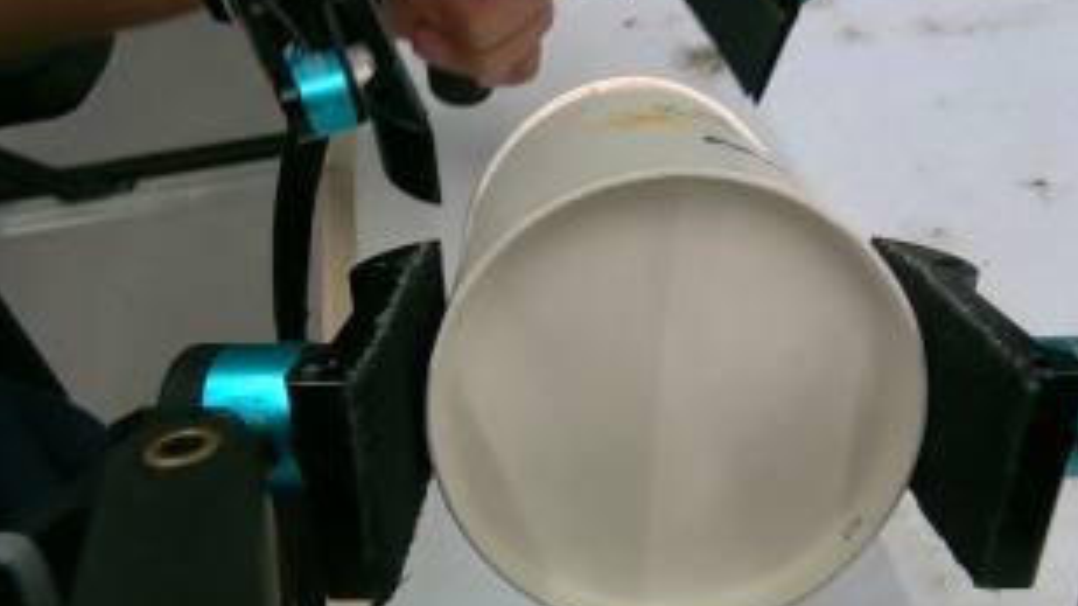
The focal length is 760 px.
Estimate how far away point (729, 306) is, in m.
0.078
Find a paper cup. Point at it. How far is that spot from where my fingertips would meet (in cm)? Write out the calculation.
Where the fingertips would meet: pixel (654, 383), depth ≈ 11.2 cm
Paper cup: pixel (673, 411), depth ≈ 8.2 cm
Ahead = object depth - fingertip depth = 8.2 - 11.2 = -3.0 cm
Right of the fingertips ≈ 0.0 cm
Down from the fingertips ≈ 0.1 cm
Distance = sqrt(ahead^2 + right^2 + down^2) = sqrt((-3.0)^2 + 0.0^2 + 0.1^2) = 3.0 cm
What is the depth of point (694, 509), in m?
0.086
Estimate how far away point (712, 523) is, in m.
0.087
